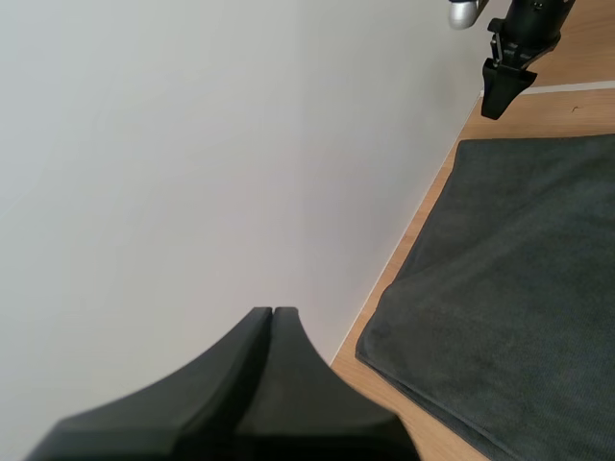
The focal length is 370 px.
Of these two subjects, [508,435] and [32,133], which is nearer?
[32,133]

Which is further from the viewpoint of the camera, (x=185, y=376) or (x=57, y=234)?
(x=57, y=234)

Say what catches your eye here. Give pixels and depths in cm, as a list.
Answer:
- towel [509,288]: 43.4 cm

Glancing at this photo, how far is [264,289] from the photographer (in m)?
0.456

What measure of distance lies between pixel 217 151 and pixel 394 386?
0.355m

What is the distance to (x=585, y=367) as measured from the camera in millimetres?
349

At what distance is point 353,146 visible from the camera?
1.587ft

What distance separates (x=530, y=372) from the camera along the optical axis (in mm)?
377

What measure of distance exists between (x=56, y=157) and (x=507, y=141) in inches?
21.31

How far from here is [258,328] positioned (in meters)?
0.100

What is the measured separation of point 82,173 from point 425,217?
1.472ft

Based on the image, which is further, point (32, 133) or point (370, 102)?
point (370, 102)

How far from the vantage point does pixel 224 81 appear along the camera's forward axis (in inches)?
14.38

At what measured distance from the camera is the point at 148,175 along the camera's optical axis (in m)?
0.344

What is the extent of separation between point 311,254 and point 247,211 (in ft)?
0.370

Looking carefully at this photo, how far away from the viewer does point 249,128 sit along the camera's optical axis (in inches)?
15.47

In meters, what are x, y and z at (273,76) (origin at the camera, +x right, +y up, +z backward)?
(-0.043, 0.161, -0.394)

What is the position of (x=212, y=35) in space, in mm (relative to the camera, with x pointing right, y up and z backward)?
(-95, 182, -348)
